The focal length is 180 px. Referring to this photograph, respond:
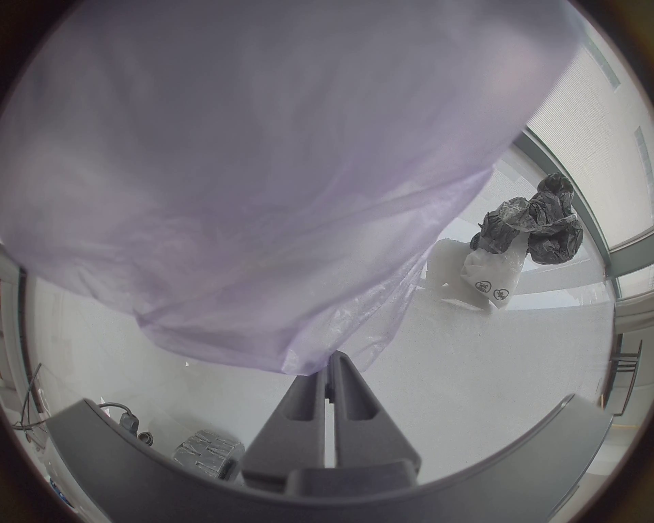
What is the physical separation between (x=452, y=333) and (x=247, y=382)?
0.29 meters

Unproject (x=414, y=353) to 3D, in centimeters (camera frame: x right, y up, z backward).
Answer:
(11.9, -12.4, -20.8)

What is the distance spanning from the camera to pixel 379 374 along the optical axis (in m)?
0.20

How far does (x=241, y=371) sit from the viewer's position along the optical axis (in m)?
0.20

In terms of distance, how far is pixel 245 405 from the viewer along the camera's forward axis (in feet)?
0.60

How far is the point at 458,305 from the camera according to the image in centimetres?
22.8

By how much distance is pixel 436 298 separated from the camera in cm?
23.2

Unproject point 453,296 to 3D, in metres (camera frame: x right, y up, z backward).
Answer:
(0.195, -0.053, -0.233)

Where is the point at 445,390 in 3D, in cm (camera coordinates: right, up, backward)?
(17.3, -18.7, -19.0)

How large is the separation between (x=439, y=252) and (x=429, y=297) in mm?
73

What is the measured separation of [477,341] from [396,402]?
0.518ft

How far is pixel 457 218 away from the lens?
25.3cm

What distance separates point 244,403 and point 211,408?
57 mm

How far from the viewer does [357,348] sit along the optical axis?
17.7 cm

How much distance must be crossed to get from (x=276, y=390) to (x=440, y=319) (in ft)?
0.80

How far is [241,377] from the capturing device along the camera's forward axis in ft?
0.63

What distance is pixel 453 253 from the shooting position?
24.8 centimetres

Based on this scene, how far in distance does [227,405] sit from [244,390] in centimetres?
4.1
